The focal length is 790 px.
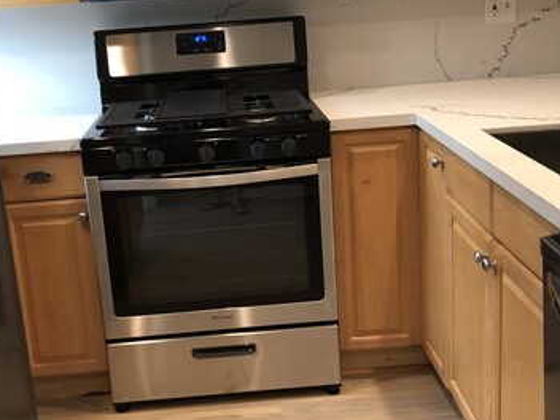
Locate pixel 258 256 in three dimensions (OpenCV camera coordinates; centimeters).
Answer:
(-7, 15, 250)

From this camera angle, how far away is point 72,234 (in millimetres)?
2467

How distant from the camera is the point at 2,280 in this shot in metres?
1.91

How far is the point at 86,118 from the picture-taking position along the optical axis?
8.86ft

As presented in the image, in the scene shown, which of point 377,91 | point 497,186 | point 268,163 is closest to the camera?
point 497,186

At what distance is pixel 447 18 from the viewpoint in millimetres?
2943

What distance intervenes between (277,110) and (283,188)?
25 centimetres

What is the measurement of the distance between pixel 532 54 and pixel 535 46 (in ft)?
0.10

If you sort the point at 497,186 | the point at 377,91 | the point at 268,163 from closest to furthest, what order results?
the point at 497,186
the point at 268,163
the point at 377,91

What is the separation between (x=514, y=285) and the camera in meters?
1.73

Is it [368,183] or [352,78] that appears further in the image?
[352,78]

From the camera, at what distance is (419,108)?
2.46m

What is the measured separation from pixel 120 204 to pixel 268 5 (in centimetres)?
96

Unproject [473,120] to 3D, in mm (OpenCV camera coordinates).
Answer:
(535, -250, 2215)

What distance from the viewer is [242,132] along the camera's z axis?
7.75 feet

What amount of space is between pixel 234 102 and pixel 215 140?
0.33 m

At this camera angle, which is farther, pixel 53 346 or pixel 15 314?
pixel 53 346

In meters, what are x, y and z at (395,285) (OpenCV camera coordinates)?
(0.38, 0.25, 2.62)

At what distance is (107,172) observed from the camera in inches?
93.4

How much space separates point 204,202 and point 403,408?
0.91 meters

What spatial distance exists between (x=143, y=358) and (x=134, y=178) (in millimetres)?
600

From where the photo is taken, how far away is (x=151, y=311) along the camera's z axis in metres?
2.51

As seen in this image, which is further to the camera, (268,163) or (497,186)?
(268,163)
